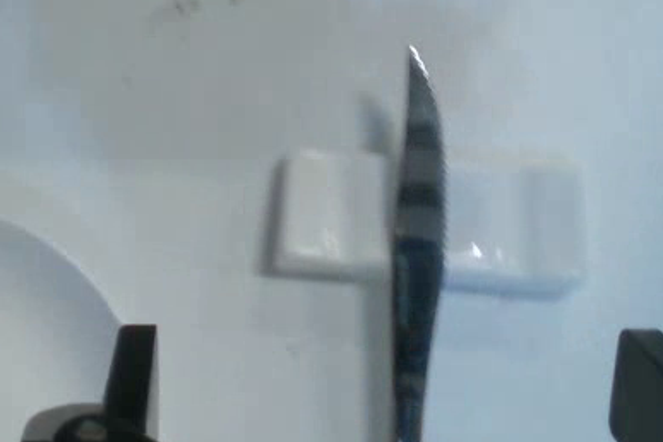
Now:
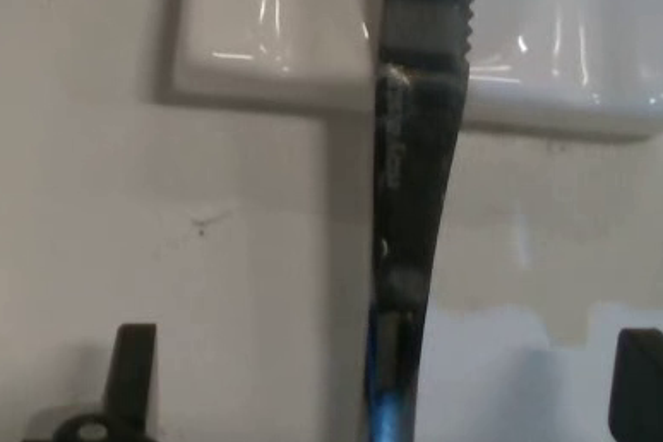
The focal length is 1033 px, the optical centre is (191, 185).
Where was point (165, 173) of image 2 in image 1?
[269, 318]
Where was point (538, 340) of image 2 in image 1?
[501, 420]
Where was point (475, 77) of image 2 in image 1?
[453, 258]
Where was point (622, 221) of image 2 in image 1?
[550, 347]
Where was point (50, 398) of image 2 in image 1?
out of view
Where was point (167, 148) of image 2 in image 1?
[270, 302]
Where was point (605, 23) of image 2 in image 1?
[528, 229]
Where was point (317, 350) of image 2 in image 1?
[365, 426]
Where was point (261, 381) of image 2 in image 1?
out of view
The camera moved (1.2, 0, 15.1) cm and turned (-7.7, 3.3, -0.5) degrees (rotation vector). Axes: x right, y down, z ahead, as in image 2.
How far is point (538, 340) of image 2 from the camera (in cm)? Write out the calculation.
Match in image 1: (501, 420)
Lens distortion: small
Corrected for the turn = (501, 420) rotated by (7.7, -3.3, 0.5) degrees = (430, 277)
Disparity in x = 430 - 538 = -108 px
Pixels from centre = 430 - 191 = 239 px
Depth = (focal length * move right - pixels from centre * move ahead) / disparity = (1033 * 1.2 - 239 * 15.1) / (-108) = (1239.6 - 3608.9) / (-108) = -2369.3 / (-108) = 21.9 cm
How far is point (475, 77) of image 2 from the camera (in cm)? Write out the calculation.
Match in image 1: (453, 258)
Lens distortion: small
Corrected for the turn = (453, 258) rotated by (7.7, -3.3, 0.5) degrees = (390, 121)
Disparity in x = 390 - 475 = -85 px
Pixels from centre = 390 - 191 = 199 px
Depth = (focal length * move right - pixels from centre * move ahead) / disparity = (1033 * 1.2 - 199 * 15.1) / (-85) = (1239.6 - 3004.9) / (-85) = -1765.3 / (-85) = 20.8 cm
